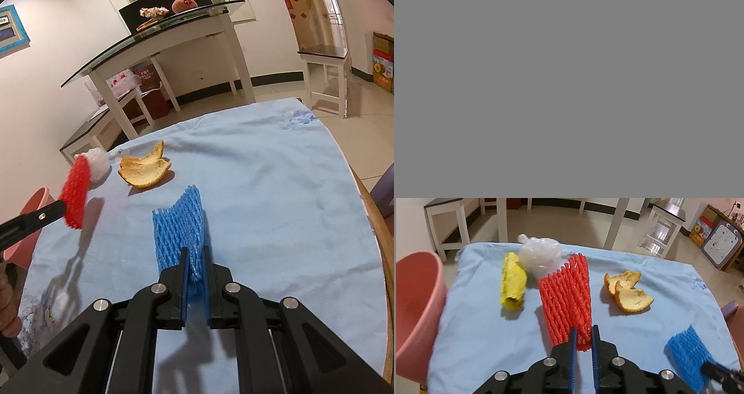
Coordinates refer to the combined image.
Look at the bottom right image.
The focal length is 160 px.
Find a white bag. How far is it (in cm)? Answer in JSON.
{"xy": [540, 258], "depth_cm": 20.2}
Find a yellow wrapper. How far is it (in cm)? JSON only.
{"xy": [513, 282], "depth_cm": 18.5}
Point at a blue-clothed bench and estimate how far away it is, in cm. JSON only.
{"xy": [479, 339], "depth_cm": 14.9}
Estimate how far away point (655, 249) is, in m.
1.456
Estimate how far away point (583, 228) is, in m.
1.453
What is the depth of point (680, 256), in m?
1.590
